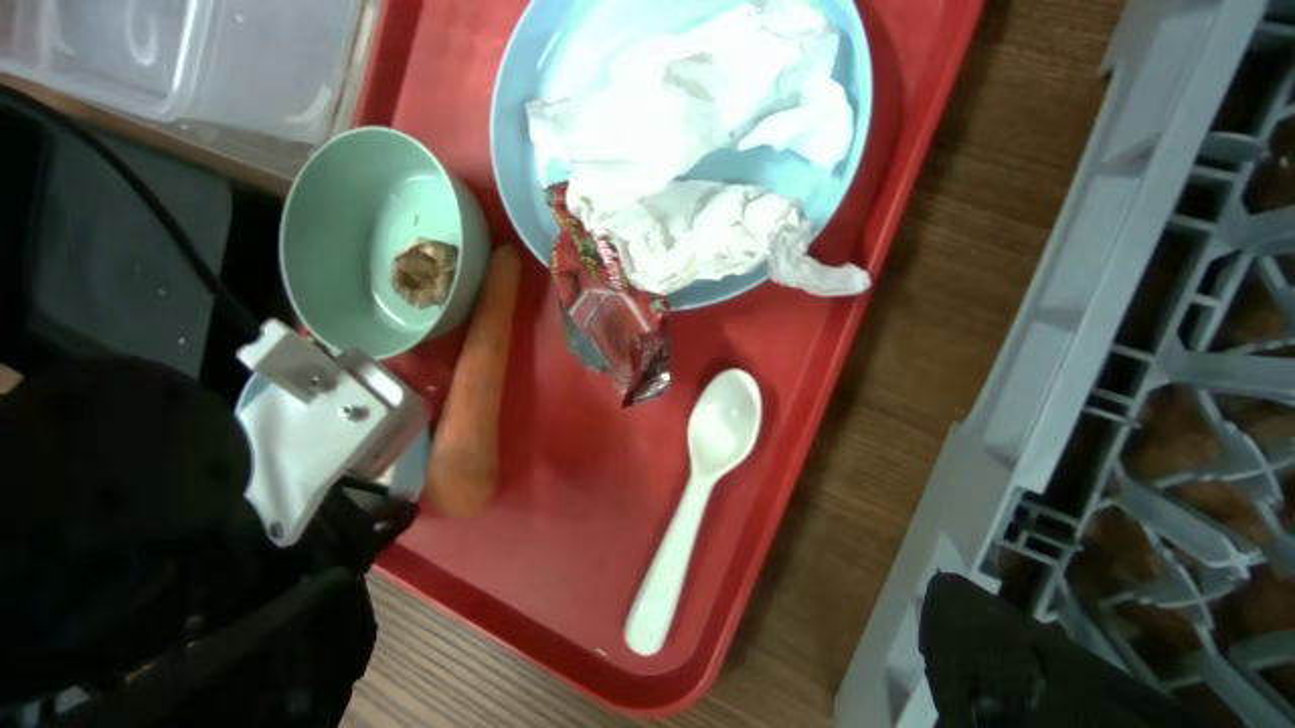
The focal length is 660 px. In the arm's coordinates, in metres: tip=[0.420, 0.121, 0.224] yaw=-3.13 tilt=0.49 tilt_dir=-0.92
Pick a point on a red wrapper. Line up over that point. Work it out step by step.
Red wrapper: pixel (614, 314)
Going straight down, the gripper lands at: (787, 418)
Gap right in the image ≈ -0.077 m
Gap up in the image ≈ 0.048 m
Image right, in the arm's axes = (cos(yaw), sin(yaw)) = (cos(-3.13), sin(-3.13)) = (-1.000, -0.012)
Image up, in the arm's axes = (-sin(yaw), cos(yaw)) = (0.012, -1.000)
Move = gap right · image right + gap up · image up = -0.077 · (-1.000, -0.012) + 0.048 · (0.012, -1.000) = (0.078, -0.047) m
New position = tip + move = (0.420, 0.121) + (0.078, -0.047) = (0.498, 0.074) m
Length of the move = √(0.078² + (-0.047)²) = 0.091 m
Lined up to begin with (within 0.02 m)? 0.091 ≥ 0.02, so no
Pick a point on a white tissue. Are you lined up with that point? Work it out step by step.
White tissue: pixel (725, 83)
Going straight down, the gripper lands at: (787, 418)
Gap right in the image ≈ -0.024 m
Gap up in the image ≈ 0.146 m
Image right, in the arm's axes = (cos(yaw), sin(yaw)) = (cos(-3.13), sin(-3.13)) = (-1.000, -0.012)
Image up, in the arm's axes = (-sin(yaw), cos(yaw)) = (0.012, -1.000)
Move = gap right · image right + gap up · image up = -0.024 · (-1.000, -0.012) + 0.146 · (0.012, -1.000) = (0.026, -0.146) m
New position = tip + move = (0.420, 0.121) + (0.026, -0.146) = (0.446, -0.025) m
Length of the move = √(0.026² + (-0.146)²) = 0.148 m
Lined up (within 0.02 m)? 0.148 ≥ 0.02, so no
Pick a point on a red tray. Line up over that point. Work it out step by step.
Red tray: pixel (533, 569)
Going straight down, the gripper lands at: (787, 418)
Gap right in the image ≈ -0.138 m
Gap up in the image ≈ -0.092 m
Image right, in the arm's axes = (cos(yaw), sin(yaw)) = (cos(-3.13), sin(-3.13)) = (-1.000, -0.012)
Image up, in the arm's axes = (-sin(yaw), cos(yaw)) = (0.012, -1.000)
Move = gap right · image right + gap up · image up = -0.138 · (-1.000, -0.012) + (-0.092) · (0.012, -1.000) = (0.137, 0.094) m
New position = tip + move = (0.420, 0.121) + (0.137, 0.094) = (0.557, 0.215) m
Length of the move = √(0.137² + 0.094²) = 0.166 m
Lined up to begin with (within 0.02 m)? 0.166 ≥ 0.02, so no
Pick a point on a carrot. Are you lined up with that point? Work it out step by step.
Carrot: pixel (466, 441)
Going straight down, the gripper lands at: (787, 418)
Gap right in the image ≈ -0.159 m
Gap up in the image ≈ -0.017 m
Image right, in the arm's axes = (cos(yaw), sin(yaw)) = (cos(-3.13), sin(-3.13)) = (-1.000, -0.012)
Image up, in the arm's axes = (-sin(yaw), cos(yaw)) = (0.012, -1.000)
Move = gap right · image right + gap up · image up = -0.159 · (-1.000, -0.012) + (-0.017) · (0.012, -1.000) = (0.159, 0.019) m
New position = tip + move = (0.420, 0.121) + (0.159, 0.019) = (0.579, 0.140) m
Length of the move = √(0.159² + 0.019²) = 0.160 m
Lined up (within 0.02 m)? 0.160 ≥ 0.02, so no
